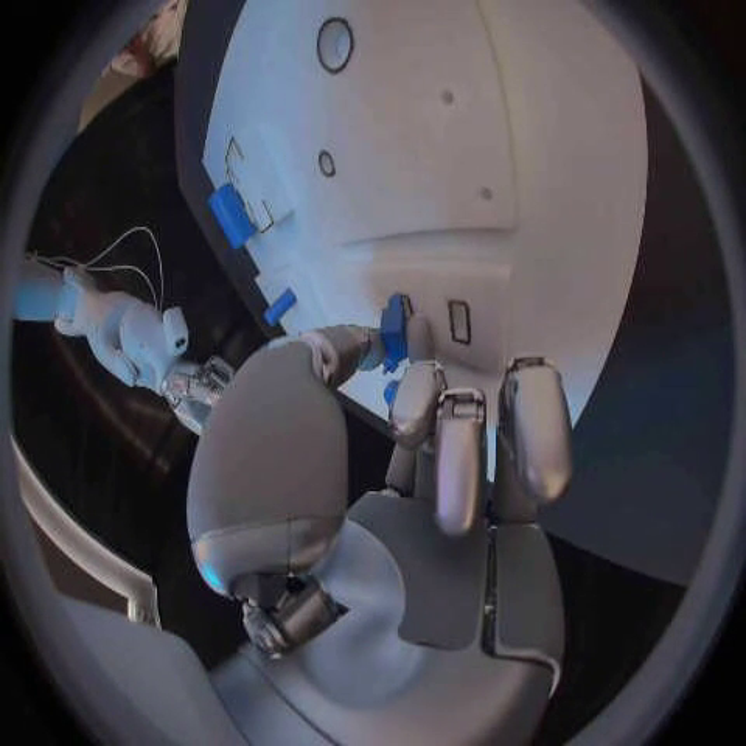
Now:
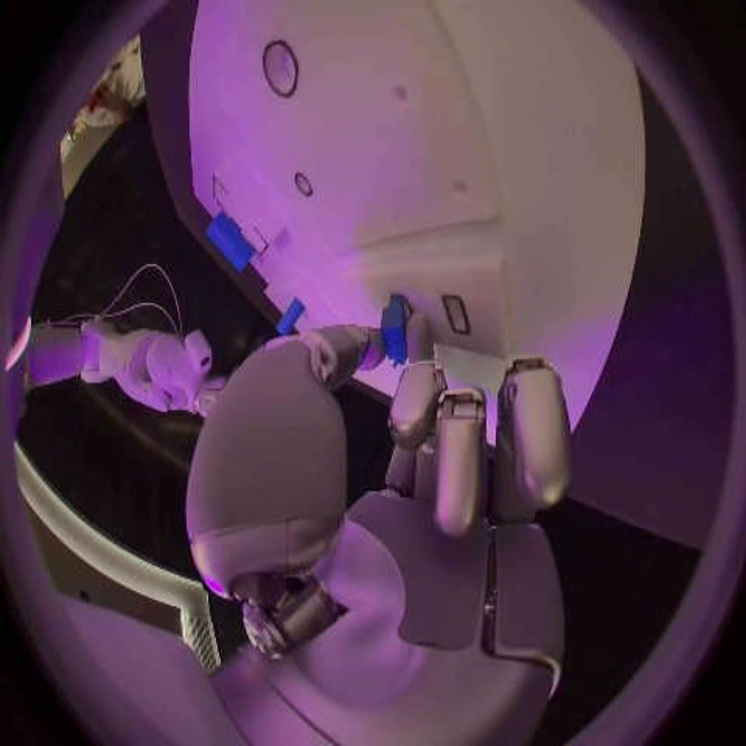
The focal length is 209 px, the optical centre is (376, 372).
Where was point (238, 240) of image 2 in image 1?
[241, 214]
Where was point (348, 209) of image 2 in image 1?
[368, 197]
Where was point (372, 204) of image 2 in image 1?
[394, 196]
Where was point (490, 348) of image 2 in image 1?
[487, 362]
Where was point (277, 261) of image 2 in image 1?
[275, 246]
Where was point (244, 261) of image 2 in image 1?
[241, 240]
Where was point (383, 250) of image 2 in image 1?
[393, 248]
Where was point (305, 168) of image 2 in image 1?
[333, 148]
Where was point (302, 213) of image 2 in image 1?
[316, 195]
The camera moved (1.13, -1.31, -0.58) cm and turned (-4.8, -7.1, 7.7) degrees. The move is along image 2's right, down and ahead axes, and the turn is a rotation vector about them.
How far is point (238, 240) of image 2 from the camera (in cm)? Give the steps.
Match in image 1: (241, 214)
Lens distortion: too large to triangulate
Depth by eye ≈ 19.6 cm
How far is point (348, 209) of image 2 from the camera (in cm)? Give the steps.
Match in image 1: (368, 197)
Lens distortion: too large to triangulate
Depth by eye ≈ 9.4 cm
